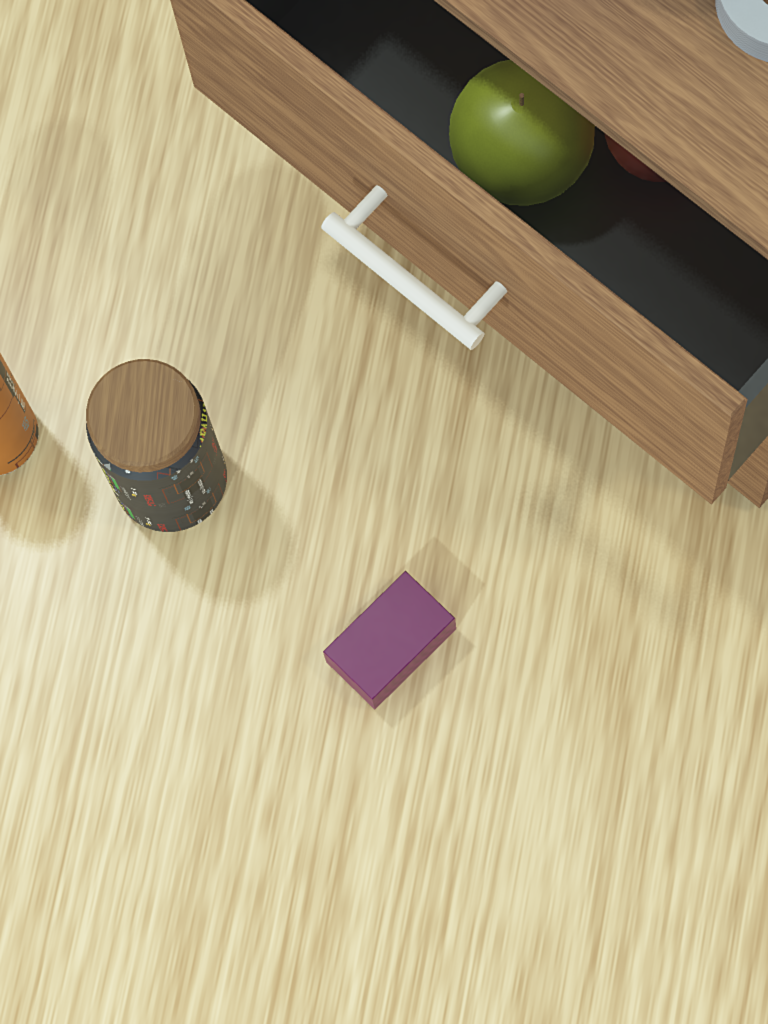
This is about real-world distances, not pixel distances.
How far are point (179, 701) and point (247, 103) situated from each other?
356mm

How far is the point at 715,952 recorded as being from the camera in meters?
1.524

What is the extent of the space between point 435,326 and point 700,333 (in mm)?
238

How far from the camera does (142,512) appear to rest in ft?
5.150

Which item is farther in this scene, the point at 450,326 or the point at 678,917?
the point at 678,917

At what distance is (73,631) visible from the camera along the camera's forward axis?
62.80 inches

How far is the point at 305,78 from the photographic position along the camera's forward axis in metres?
1.338

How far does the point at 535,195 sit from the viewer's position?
142.8cm

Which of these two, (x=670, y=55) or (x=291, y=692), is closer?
(x=670, y=55)

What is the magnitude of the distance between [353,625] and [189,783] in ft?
0.432

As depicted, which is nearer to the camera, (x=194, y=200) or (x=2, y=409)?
(x=2, y=409)

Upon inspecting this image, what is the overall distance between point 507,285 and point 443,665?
293 mm

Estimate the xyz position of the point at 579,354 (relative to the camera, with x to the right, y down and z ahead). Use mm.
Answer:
(99, -80, 1374)

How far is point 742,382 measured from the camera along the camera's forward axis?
1434mm

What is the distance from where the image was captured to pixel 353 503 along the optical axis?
160.8 centimetres

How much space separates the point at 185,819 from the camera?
5.120ft

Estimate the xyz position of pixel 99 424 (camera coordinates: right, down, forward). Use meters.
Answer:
(-0.156, -0.048, 1.492)

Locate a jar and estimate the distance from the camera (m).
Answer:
(156, 445), 1.487 m
